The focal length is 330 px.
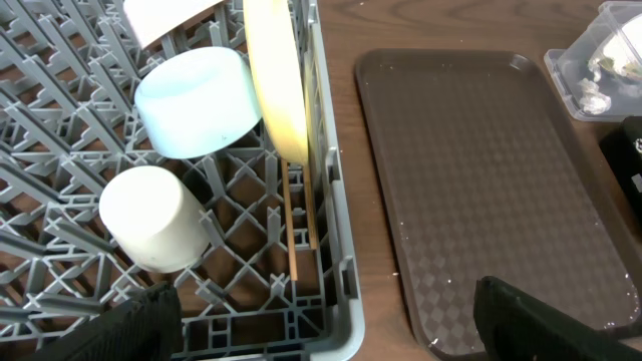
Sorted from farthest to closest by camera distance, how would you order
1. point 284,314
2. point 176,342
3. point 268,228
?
point 268,228, point 284,314, point 176,342

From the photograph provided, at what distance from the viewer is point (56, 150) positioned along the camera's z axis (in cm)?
33.2

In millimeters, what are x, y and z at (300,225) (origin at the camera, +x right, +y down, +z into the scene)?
(-24, 46, 345)

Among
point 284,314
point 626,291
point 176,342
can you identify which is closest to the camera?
point 176,342

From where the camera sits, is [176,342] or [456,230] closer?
[176,342]

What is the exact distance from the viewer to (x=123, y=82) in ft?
1.25

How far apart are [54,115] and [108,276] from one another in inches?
7.93

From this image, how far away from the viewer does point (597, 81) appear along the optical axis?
0.47 metres

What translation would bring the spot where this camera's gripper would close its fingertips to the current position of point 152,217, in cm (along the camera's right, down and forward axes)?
(-12.3, -0.8, 14.0)

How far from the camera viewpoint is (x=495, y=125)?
45.2 cm

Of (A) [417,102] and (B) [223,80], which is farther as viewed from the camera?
(A) [417,102]

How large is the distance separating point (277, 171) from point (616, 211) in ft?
1.43

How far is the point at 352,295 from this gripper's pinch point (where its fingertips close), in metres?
0.16

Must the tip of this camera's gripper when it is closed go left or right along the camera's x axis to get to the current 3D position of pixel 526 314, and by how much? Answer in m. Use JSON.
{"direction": "right", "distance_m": 0.047}

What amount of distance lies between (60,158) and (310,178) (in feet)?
0.86

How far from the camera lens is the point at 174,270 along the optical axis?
289 millimetres

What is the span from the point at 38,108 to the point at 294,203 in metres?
0.31

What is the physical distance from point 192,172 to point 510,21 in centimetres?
58.0

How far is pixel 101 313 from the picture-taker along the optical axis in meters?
0.07

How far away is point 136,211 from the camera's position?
235mm

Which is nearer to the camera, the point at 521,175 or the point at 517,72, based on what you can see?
the point at 521,175

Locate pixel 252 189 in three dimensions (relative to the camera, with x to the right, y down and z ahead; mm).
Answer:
(-79, 9, 361)

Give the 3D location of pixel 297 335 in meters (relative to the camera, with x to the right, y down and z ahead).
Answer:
(-0.024, 0.139, 0.293)

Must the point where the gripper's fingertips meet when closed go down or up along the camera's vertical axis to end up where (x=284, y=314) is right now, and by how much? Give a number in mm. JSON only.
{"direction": "down", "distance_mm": 89}

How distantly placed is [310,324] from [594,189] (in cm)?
41.1

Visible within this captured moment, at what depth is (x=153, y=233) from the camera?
23.4 cm

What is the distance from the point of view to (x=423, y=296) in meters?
0.34
